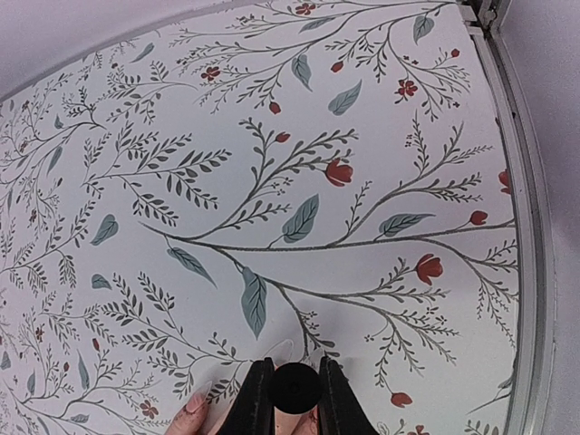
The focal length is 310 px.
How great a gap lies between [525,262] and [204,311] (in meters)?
0.204

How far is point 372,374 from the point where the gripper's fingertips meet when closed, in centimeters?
7.7

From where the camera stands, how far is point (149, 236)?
7.63 inches

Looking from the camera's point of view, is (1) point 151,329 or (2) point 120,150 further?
(2) point 120,150

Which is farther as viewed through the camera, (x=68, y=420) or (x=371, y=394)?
(x=68, y=420)

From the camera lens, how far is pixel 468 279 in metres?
0.148

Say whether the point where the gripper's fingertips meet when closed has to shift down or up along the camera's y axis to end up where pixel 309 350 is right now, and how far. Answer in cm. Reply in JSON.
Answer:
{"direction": "down", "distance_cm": 2.1}

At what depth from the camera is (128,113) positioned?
0.736 ft

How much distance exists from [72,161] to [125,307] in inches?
5.82

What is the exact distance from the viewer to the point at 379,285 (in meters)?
0.158

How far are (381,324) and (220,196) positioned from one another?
0.121 metres

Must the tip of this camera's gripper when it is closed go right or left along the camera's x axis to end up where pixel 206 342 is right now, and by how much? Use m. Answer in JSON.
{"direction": "left", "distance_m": 0.053}

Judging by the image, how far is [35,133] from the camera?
0.850 ft

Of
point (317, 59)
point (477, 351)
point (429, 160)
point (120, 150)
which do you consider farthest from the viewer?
point (120, 150)

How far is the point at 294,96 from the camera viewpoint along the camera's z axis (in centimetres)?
19.3

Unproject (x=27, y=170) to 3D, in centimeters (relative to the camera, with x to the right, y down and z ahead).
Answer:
(-28.7, -4.9, 24.9)

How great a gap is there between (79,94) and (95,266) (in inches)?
7.34

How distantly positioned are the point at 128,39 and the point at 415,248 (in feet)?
1.066

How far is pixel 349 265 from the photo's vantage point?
0.164 metres

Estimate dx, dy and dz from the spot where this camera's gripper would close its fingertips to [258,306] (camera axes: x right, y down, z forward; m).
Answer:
(-0.020, -0.001, 0.076)

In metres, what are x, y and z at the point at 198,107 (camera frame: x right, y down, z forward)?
(-0.067, -0.079, 0.208)

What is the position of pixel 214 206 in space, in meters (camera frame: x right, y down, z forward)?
(-0.048, -0.006, 0.188)

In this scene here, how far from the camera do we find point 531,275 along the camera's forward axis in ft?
0.506

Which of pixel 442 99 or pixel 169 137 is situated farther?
pixel 169 137

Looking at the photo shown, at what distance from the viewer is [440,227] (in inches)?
6.20

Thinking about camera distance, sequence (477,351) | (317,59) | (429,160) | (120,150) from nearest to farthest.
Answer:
(477,351) < (429,160) < (317,59) < (120,150)

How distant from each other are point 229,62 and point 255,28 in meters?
0.039
